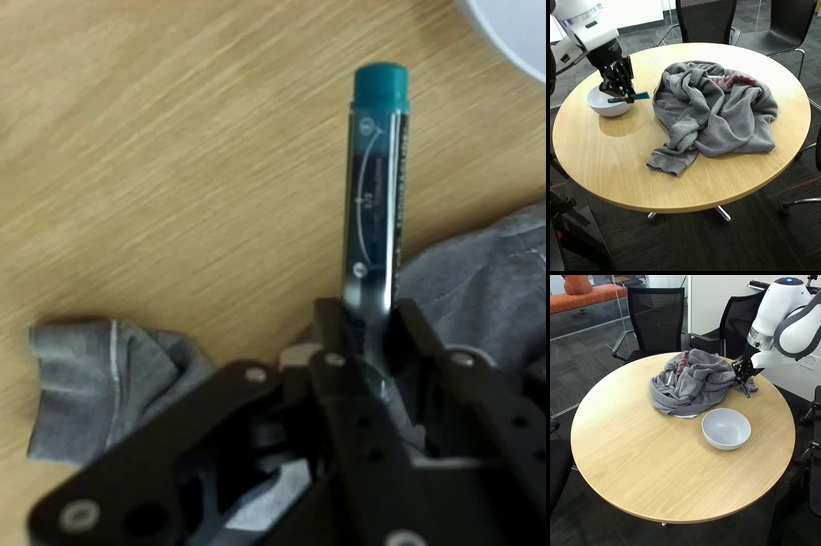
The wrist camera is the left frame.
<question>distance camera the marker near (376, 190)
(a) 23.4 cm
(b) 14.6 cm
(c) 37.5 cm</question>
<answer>(b)</answer>
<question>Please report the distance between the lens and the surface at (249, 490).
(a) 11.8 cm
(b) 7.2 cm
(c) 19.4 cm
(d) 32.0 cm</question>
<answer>(a)</answer>
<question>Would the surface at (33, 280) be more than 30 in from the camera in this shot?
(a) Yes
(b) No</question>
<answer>(b)</answer>
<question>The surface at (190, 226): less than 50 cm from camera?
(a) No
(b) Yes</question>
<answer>(b)</answer>
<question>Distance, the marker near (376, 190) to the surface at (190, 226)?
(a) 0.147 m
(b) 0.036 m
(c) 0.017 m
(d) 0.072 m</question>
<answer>(a)</answer>
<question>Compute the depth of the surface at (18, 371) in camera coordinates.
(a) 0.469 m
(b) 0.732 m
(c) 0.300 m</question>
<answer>(c)</answer>
